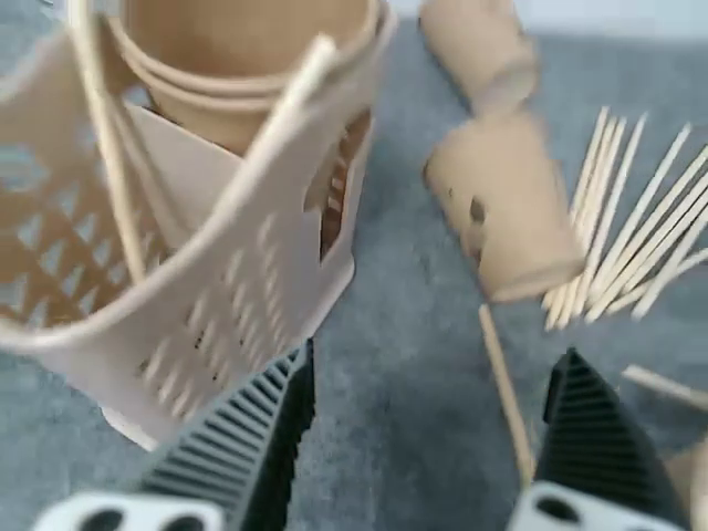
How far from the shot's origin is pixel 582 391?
4.04 inches

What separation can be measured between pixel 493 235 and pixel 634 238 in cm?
10.1

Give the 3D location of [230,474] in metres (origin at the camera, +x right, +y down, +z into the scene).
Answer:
(-0.018, 0.036, 0.084)

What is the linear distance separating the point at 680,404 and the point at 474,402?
0.11 m

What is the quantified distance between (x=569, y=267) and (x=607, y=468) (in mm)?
193

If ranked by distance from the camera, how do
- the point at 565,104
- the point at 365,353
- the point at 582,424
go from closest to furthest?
the point at 582,424, the point at 365,353, the point at 565,104

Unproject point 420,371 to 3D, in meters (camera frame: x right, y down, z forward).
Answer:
(0.038, 0.054, 0.244)

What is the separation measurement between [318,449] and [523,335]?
0.12 meters

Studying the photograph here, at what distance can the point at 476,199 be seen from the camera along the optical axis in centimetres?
26.7

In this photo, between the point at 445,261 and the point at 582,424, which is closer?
the point at 582,424

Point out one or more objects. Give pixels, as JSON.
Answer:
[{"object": "basket", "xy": [209, 298]}]

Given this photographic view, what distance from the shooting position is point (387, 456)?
0.23 metres

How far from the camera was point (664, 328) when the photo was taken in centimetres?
27.6

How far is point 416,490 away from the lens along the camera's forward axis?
0.22 m

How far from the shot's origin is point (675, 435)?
0.25 metres

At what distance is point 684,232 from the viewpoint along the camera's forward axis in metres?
0.31

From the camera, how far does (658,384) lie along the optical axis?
0.851 ft

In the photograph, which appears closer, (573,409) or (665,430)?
(573,409)
